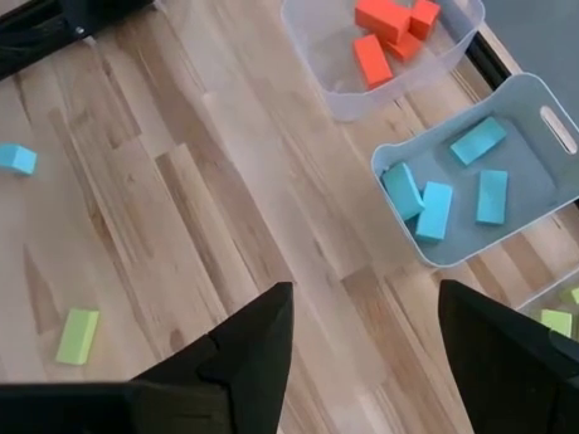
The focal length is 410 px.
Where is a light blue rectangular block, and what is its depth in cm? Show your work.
Position in the image: (491, 211)
Edge pixels: (490, 222), (494, 170)
Size in the image = sqrt((494 - 490)^2 + (222 - 170)^2) = 52 px
Physical size ≈ 6.1 cm
Depth = focal length * physical size / size in the image = 410 * 6.1 / 52 = 48.1 cm
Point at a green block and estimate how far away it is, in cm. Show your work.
Position in the image: (82, 318)
Edge pixels: (70, 363), (84, 310)
Size in the image = sqrt((84 - 70)^2 + (363 - 310)^2) = 55 px
Physical size ≈ 6.1 cm
Depth = focal length * physical size / size in the image = 410 * 6.1 / 55 = 45.5 cm
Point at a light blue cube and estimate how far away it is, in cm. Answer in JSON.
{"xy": [15, 157], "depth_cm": 49.3}
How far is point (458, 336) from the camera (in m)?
0.091
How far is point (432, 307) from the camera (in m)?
0.452
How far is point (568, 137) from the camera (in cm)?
44.7
